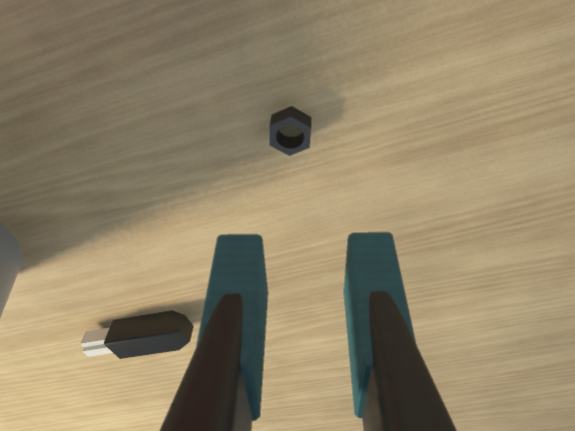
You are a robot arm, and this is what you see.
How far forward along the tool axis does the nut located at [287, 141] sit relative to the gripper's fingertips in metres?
roughly 0.06 metres
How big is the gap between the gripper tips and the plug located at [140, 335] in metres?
roughly 0.15 metres
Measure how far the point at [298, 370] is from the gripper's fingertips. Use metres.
roughly 0.18 metres
